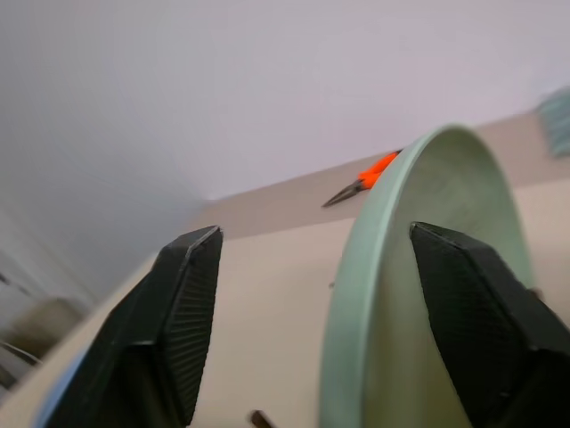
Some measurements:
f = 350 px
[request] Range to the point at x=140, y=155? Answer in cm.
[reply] From where the picture was taken, the point at x=140, y=155 is about 85.4 centimetres away.
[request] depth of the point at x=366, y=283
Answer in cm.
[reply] Along the camera's viewing axis, the point at x=366, y=283 is 9.1 centimetres out.
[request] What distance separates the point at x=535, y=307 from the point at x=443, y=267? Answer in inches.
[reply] The estimated distance from the point at x=443, y=267 to the point at x=535, y=307 is 0.8 inches.
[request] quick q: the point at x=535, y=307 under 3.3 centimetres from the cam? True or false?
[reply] False
